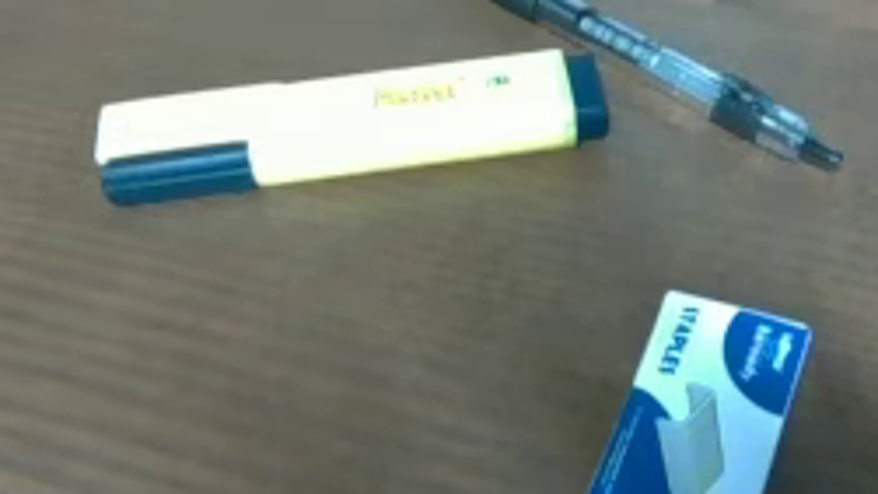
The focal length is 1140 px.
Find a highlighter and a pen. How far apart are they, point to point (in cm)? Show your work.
Highlighter: pixel (250, 138), depth ≈ 25.8 cm
Pen: pixel (750, 117), depth ≈ 27.7 cm
Offset across the image ≈ 11.6 cm
Depth offset = 27.7 − 25.8 = 1.9 cm
Total distance = √(offset across the image² + depth offset²) = √(11.6² + 1.9²) = 11.8 cm
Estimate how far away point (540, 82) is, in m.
0.270
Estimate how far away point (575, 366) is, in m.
0.240
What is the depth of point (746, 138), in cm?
28.0
